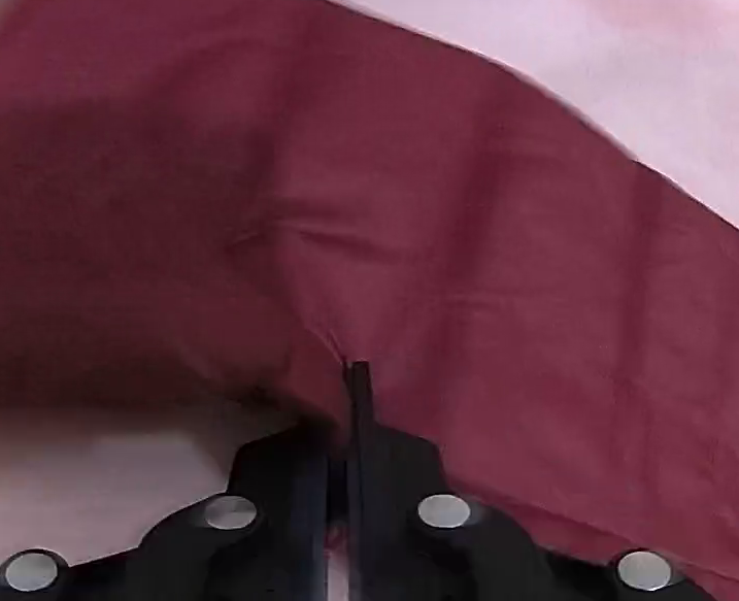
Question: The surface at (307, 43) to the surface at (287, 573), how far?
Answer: 121 millimeters

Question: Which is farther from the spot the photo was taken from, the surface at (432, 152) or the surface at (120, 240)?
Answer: the surface at (432, 152)

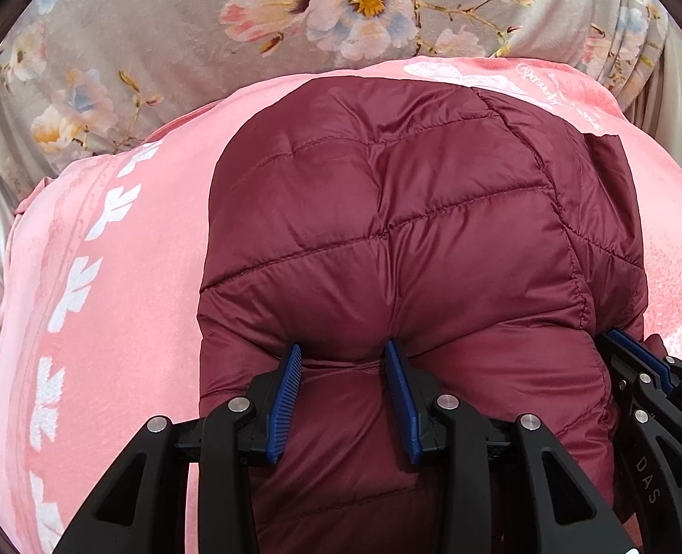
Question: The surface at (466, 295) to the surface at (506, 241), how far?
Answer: 28 millimeters

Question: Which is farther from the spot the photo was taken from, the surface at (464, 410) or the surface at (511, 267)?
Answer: the surface at (511, 267)

